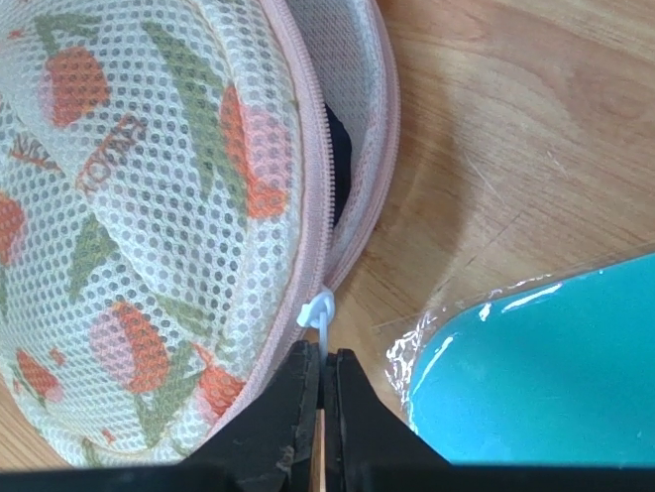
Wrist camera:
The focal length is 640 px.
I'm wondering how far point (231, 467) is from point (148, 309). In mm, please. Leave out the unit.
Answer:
83
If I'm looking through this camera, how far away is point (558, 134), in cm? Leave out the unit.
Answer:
15.6
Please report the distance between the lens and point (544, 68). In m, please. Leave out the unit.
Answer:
0.156
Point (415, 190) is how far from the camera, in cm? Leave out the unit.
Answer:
17.6
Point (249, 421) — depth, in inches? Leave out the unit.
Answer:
3.8
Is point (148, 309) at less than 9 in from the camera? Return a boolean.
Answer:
true
